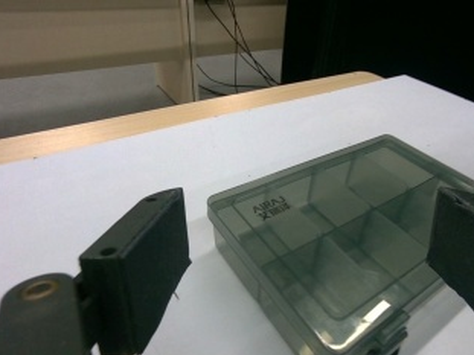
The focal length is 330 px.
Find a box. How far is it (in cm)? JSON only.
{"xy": [313, 239], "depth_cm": 21.0}
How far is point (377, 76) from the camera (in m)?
0.630
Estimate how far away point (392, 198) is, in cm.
25.6
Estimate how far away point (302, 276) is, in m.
0.188
